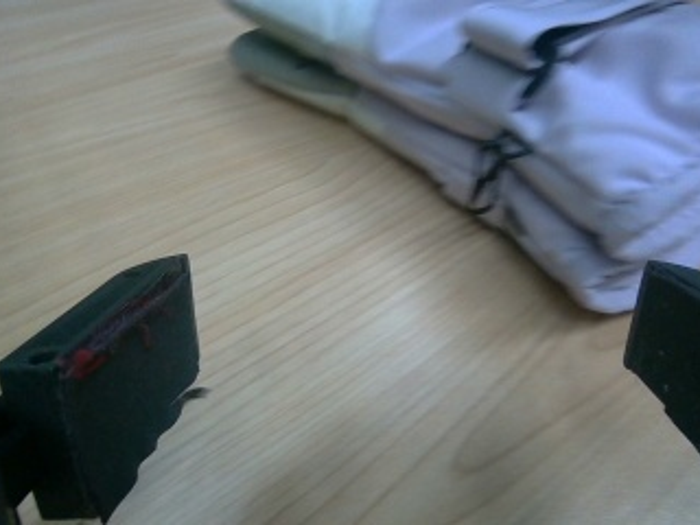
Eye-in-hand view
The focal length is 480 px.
Q1. Which lies at a shorter distance from the camera: the surface at (281, 267) or the surface at (502, 73)?
A1. surface at (502, 73)

Q2. From this vantage point, how far off is the surface at (679, 180) in cm? Leave out the unit.
A2. 11.6

Q3. Distance of the surface at (679, 180) relative to the surface at (545, 379) in cm? Leave out the unit.
A3. 6.4

Q4. how far away is the surface at (545, 379) from the camera in this shot
I need it in cm. Leave out the unit.
A4. 13.5

Q5. Let me know the depth of the surface at (499, 276). I need it in cm. Leave out the unit.
A5. 16.3

Q6. Is the gap between the camera and the surface at (432, 64) smaller than 9 centimetres?
A6. No

Q7. Judge whether the surface at (211, 226) lies more than 40 centimetres away from the camera.
A7. No

